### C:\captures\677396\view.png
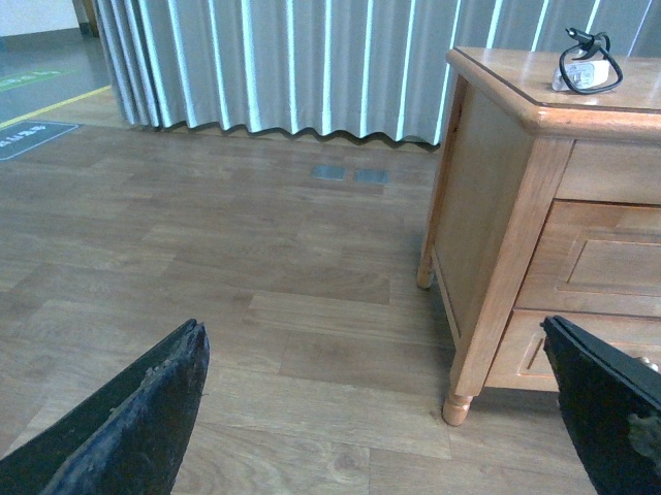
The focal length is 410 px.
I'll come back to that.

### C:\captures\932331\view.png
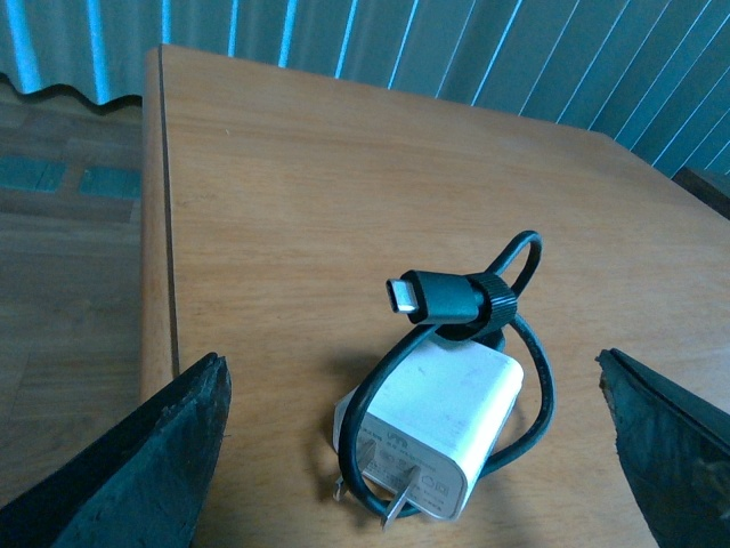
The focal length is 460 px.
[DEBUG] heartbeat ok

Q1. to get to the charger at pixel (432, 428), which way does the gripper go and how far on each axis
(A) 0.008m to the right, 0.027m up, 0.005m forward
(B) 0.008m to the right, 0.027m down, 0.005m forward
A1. (B) 0.008m to the right, 0.027m down, 0.005m forward

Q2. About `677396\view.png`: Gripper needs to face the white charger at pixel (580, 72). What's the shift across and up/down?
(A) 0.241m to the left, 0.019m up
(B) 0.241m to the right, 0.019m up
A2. (B) 0.241m to the right, 0.019m up

